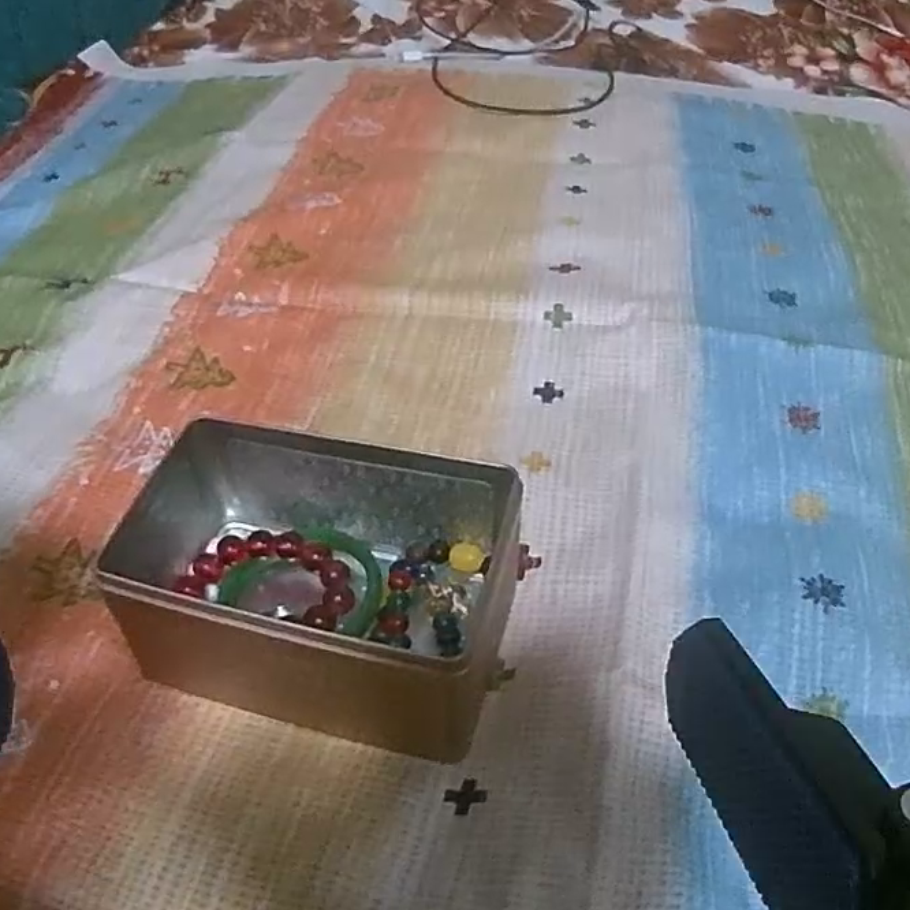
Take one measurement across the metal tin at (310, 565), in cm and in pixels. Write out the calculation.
True size: about 11.4 cm
Edge pixels: (276, 720), (339, 440)
Size in pixels = sqrt((339 - 276)^2 + (720 - 440)^2) = 287 px
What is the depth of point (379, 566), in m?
0.36
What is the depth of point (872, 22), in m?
0.79
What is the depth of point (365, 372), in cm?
46.7
